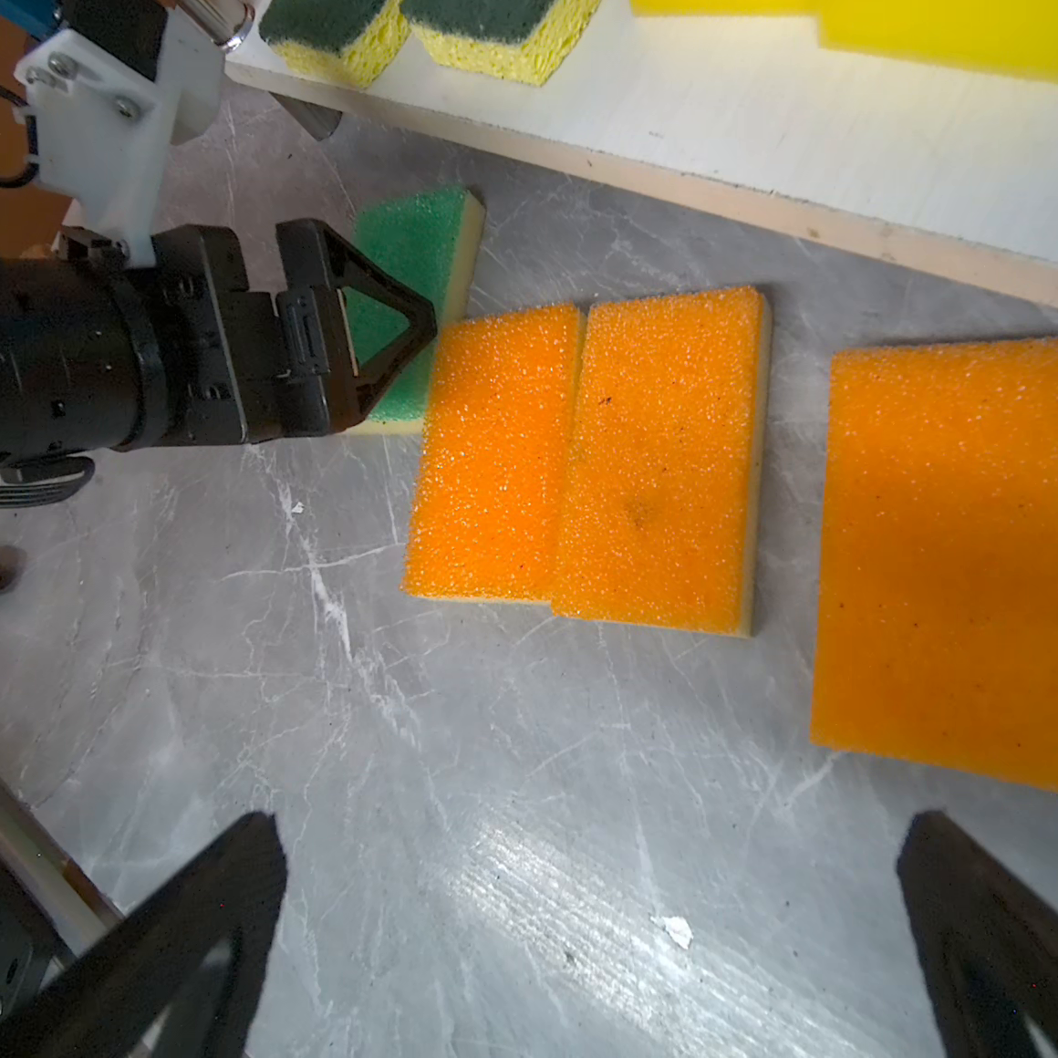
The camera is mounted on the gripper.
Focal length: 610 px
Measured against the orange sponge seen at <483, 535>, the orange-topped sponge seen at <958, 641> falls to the right in the image.
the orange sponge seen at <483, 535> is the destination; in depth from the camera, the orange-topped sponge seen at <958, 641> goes farther
